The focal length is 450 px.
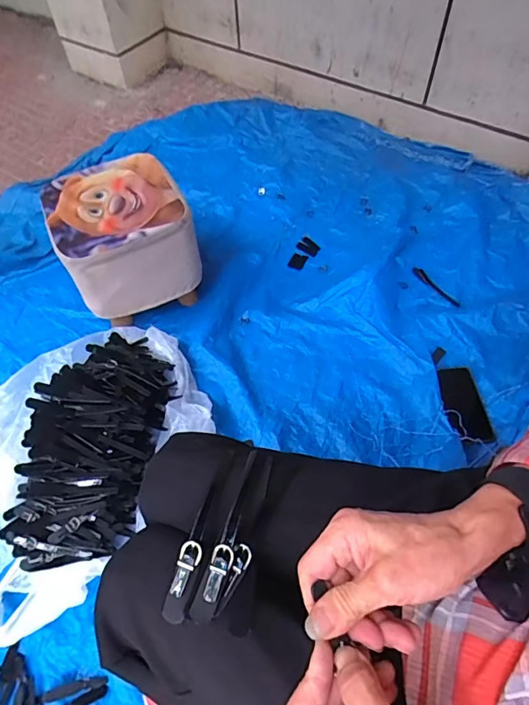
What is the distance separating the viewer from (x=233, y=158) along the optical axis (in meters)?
1.34

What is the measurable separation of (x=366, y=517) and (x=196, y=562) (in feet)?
0.54

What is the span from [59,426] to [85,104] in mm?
1349

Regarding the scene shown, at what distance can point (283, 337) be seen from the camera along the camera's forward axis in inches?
39.51

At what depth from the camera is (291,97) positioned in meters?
1.54

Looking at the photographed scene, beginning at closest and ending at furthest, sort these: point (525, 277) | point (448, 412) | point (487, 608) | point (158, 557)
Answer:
point (487, 608), point (158, 557), point (448, 412), point (525, 277)

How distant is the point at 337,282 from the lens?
1.06 m

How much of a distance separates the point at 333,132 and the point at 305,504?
1.28m

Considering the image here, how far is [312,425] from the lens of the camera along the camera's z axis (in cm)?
88.1

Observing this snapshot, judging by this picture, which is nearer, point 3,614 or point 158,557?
point 158,557

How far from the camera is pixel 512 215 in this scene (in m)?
1.17

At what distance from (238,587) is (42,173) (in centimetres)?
148.6

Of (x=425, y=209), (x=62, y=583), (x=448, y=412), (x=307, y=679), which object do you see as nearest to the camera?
(x=307, y=679)

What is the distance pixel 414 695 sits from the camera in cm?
32.2

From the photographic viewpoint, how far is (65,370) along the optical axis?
0.81 metres

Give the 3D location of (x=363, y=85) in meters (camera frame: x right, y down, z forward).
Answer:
(0.296, -0.799, 1.359)

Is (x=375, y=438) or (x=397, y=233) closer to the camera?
(x=375, y=438)

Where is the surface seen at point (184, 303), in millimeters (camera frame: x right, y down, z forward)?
(-184, -115, 1051)

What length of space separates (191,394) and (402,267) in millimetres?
592

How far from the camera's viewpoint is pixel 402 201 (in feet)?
4.01

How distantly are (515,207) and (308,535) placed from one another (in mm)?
1139

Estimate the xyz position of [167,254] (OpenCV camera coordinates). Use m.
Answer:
(-0.188, -0.189, 0.876)

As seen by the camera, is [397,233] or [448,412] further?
[397,233]
